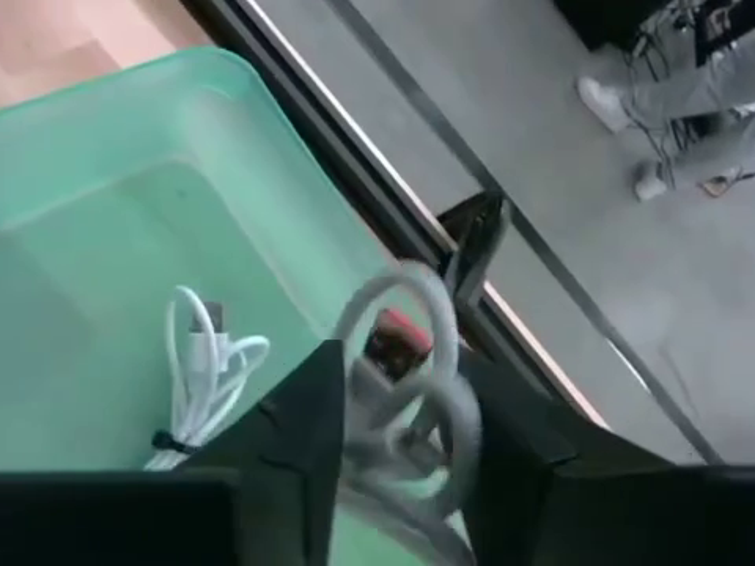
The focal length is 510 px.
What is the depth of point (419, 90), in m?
1.725
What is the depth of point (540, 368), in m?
0.289
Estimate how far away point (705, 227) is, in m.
2.388
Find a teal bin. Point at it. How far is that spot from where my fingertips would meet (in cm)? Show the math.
Where the fingertips would meet: at (398, 367), depth ≈ 10.9 cm
Teal bin: at (134, 187), depth ≈ 22.8 cm
Forward = object depth - fingertip depth = 22.8 - 10.9 = 11.9 cm
Right of the fingertips ≈ -10.6 cm
Down from the fingertips ≈ -5.9 cm
Straight-line distance = sqrt(forward^2 + right^2 + down^2) = sqrt(11.9^2 + (-10.6)^2 + (-5.9)^2) = 17.0 cm
